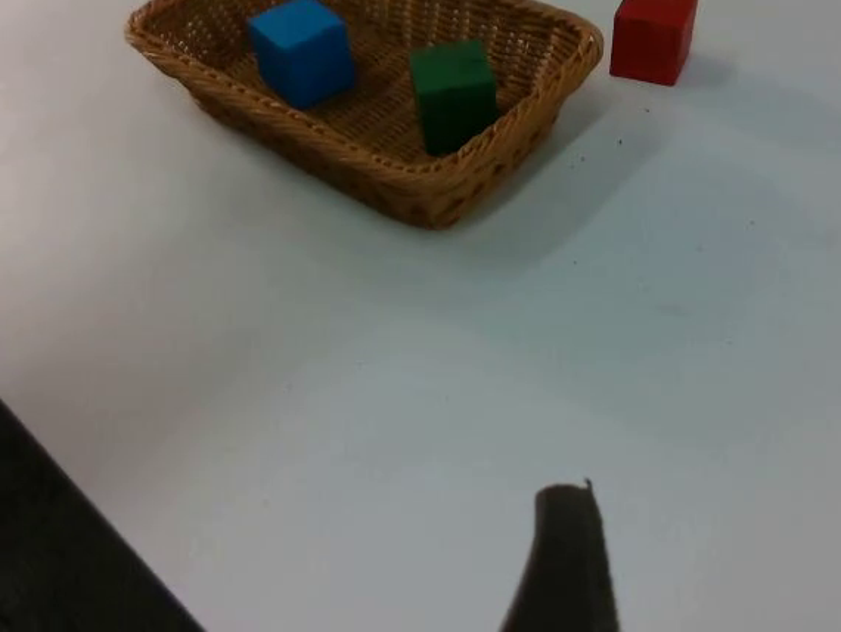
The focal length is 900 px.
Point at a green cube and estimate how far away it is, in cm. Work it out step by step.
Position in the image: (453, 81)
Edge pixels: (416, 104), (494, 89)
Span in pixels = sqrt((494 - 416)^2 + (104 - 89)^2) = 79 px
Physical span: about 5.0 cm
Depth = focal length * physical span / span in pixels = 900 * 5.0 / 79 = 57.0 cm
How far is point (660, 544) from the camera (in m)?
0.419
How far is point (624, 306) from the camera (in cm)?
51.6
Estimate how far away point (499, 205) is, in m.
0.576
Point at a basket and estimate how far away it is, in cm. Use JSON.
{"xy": [546, 42], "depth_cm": 60.8}
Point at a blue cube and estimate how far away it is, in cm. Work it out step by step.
Position in the image: (300, 37)
Edge pixels: (283, 3), (322, 98)
Span in pixels = sqrt((322 - 283)^2 + (98 - 3)^2) = 103 px
Physical span: about 6.9 cm
Depth = focal length * physical span / span in pixels = 900 * 6.9 / 103 = 60.3 cm
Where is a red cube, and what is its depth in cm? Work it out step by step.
Position in the image: (654, 22)
Edge pixels: (615, 27), (689, 39)
Span in pixels = sqrt((689 - 615)^2 + (39 - 27)^2) = 75 px
Physical span: about 5.2 cm
Depth = focal length * physical span / span in pixels = 900 * 5.2 / 75 = 62.4 cm
